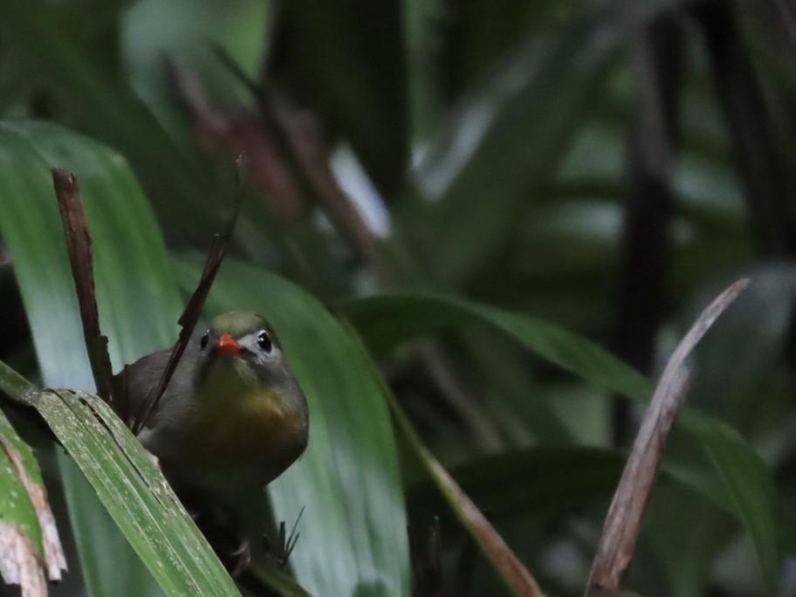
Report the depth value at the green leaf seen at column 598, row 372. Roughly 29.5 in.
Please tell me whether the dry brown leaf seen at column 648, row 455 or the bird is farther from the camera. It would be the bird.
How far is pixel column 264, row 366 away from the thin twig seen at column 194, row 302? roughly 10.4 in
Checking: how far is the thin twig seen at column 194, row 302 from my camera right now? Around 22.2 in.
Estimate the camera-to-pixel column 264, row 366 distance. 32.5 in from the camera.
